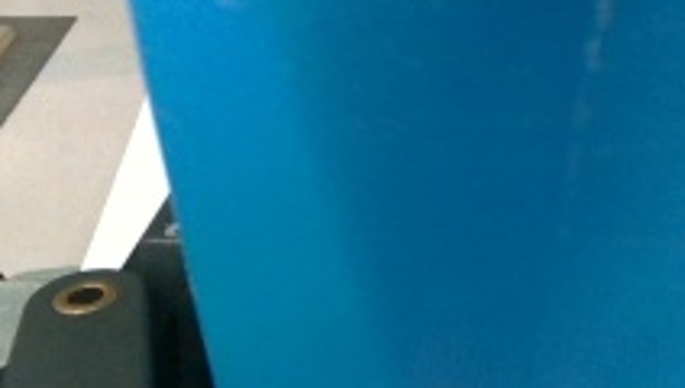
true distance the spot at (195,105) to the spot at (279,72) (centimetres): 0.8
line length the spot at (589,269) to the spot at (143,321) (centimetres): 4.7
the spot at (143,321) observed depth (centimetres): 7.5
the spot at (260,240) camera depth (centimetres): 5.2
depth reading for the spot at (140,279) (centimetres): 8.1
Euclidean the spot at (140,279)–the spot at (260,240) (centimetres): 3.5
